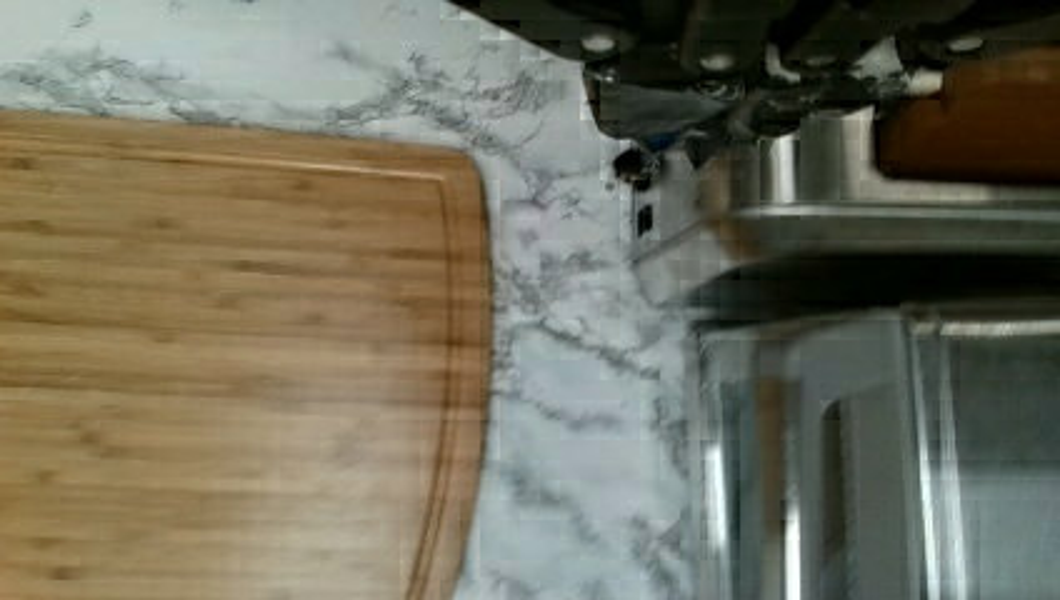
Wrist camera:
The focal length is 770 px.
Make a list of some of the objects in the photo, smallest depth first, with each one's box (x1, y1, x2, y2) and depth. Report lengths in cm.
stainless steel appliance: [692, 300, 1060, 600]; 29.5 cm
stainless steel appliance: [632, 110, 1060, 302]; 33.1 cm
wooden cutting board: [0, 112, 490, 600]; 44.6 cm

